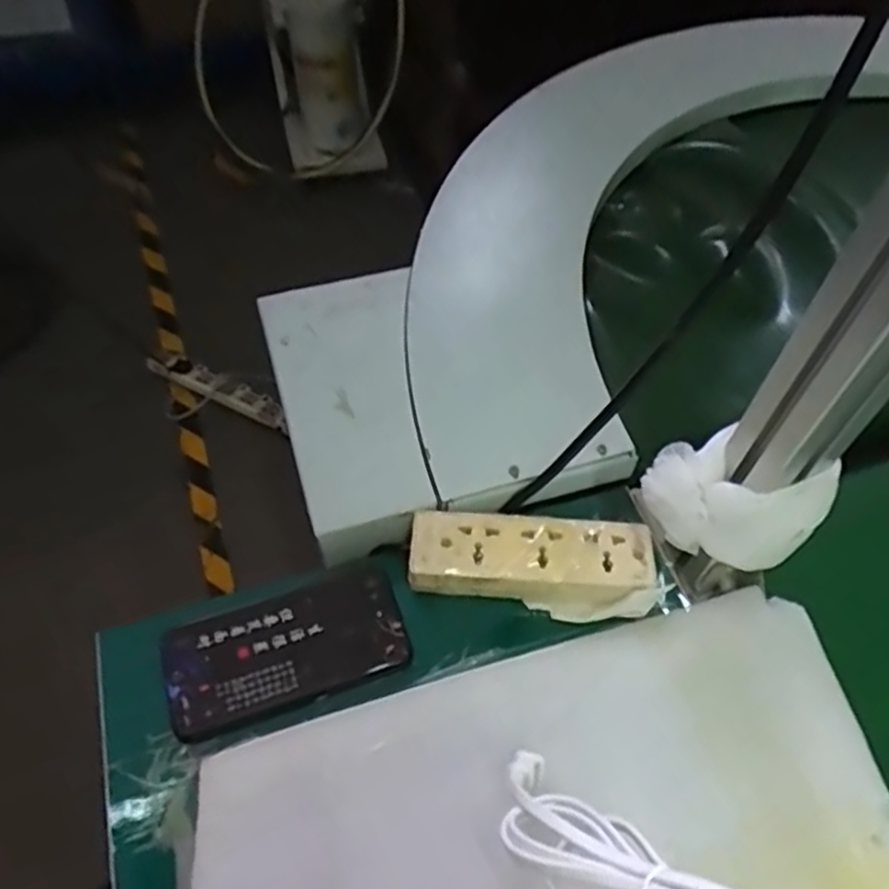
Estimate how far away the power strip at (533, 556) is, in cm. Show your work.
Edge pixels: (409, 549), (655, 567)
Real size parallel to the image plane ≈ 17.4 cm
Apparent size = sqrt((655 - 409)^2 + (567 - 549)^2) = 247 px
Focal length ≈ 730 px
Distance from the camera = focal length * real size / apparent size = 730 * 17.4 / 247 = 51.4 cm
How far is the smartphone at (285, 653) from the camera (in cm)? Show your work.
Edge pixels: (166, 692), (399, 609)
Real size parallel to the image plane ≈ 16.5 cm
Apparent size = sqrt((399 - 166)^2 + (692 - 609)^2) = 247 px
Distance from the camera = focal length * real size / apparent size = 730 * 16.5 / 247 = 48.8 cm
